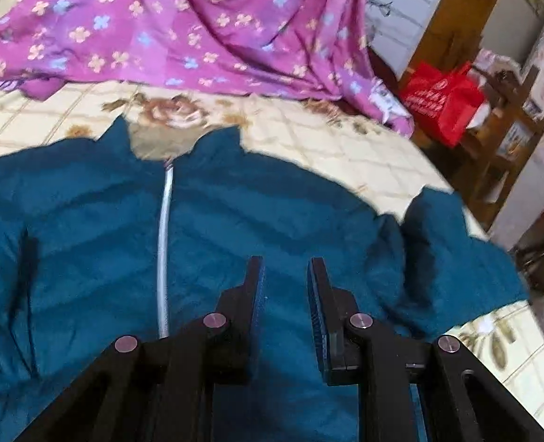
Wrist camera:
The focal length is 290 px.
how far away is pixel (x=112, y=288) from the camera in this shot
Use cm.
Estimated at 21.4 centimeters.

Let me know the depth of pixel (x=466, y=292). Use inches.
Looks like 11.3 inches.

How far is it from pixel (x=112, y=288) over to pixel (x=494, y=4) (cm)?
Approximately 172.3 centimeters.

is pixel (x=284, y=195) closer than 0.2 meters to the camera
No

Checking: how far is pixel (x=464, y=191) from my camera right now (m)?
Approximately 0.993 meters.

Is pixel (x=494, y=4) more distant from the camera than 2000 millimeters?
No

